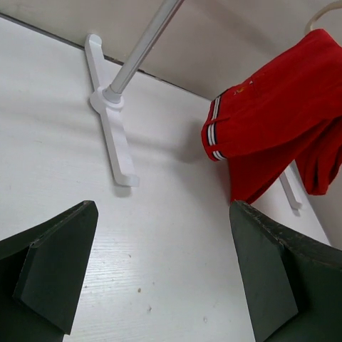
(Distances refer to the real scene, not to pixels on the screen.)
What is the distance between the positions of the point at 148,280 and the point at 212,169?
30.2cm

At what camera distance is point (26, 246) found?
0.084 metres

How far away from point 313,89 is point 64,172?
38.1cm

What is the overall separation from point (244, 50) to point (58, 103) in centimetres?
50.3

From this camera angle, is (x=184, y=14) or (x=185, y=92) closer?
(x=184, y=14)

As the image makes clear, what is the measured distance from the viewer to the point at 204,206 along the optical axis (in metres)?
0.522

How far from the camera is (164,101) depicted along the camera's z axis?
2.143 ft

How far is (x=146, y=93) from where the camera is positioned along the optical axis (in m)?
0.632

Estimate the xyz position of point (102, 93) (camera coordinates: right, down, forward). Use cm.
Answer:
(-12.2, -13.7, 49.6)

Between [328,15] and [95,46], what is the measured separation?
0.583m

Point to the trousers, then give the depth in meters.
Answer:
[285, 107], 0.430 meters

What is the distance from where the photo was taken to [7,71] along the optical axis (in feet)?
1.452

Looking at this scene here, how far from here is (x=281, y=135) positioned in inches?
17.07

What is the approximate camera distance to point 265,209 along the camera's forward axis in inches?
24.89

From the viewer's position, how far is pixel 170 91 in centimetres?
69.7

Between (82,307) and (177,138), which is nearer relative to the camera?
(82,307)

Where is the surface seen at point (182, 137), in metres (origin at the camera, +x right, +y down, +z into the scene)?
(0.026, -0.074, 0.611)

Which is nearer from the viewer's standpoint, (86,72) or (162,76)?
(86,72)
